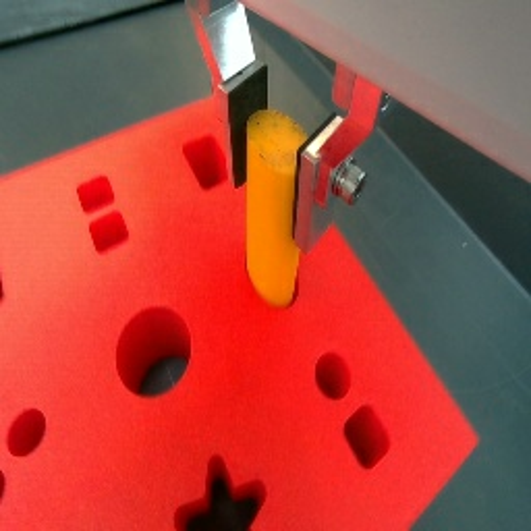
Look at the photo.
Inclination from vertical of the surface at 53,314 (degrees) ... 90
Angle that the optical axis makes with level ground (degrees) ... 56
